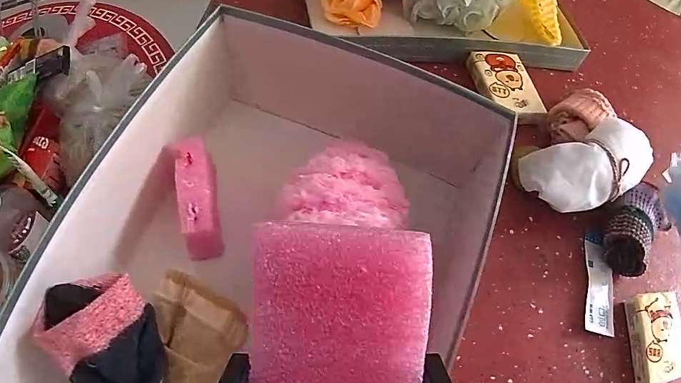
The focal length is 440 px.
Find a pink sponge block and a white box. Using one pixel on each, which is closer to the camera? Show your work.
Pink sponge block: at (341, 300), depth ~ 9.9 cm
White box: at (269, 90), depth ~ 31.9 cm
Comparison: 9.9 < 31.9
Closer to the camera: pink sponge block
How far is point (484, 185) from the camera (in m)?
0.256
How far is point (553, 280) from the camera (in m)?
0.319
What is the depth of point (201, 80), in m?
0.282
